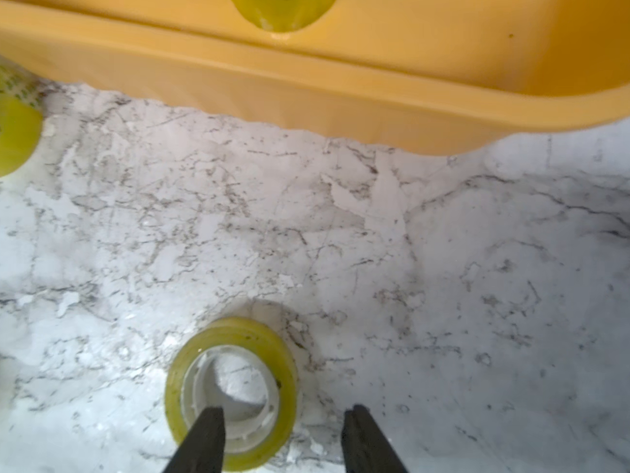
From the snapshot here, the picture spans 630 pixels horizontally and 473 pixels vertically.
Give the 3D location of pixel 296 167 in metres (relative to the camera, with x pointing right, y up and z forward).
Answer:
(-0.008, 0.027, 0.137)

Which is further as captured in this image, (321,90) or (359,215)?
(359,215)

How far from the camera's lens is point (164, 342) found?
0.130 meters

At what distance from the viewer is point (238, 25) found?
138 millimetres

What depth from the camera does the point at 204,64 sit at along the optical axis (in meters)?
0.071

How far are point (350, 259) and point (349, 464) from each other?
6.7 cm

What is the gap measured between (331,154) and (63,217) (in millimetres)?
119

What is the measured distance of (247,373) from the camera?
13.1cm

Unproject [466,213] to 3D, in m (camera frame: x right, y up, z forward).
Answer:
(0.060, 0.008, 0.137)

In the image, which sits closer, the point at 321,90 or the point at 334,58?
the point at 321,90

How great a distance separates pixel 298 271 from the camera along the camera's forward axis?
13.4cm

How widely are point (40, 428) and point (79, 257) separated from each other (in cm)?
7.0

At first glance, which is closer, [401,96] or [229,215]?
[401,96]

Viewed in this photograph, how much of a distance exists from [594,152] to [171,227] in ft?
0.568

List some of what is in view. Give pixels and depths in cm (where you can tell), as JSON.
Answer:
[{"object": "tub", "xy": [282, 92]}, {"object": "tape roll", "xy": [232, 344], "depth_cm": 11.8}]

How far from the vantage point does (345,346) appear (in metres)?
0.132

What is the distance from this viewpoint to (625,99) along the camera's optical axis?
0.071 meters

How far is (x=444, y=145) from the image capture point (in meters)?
0.119
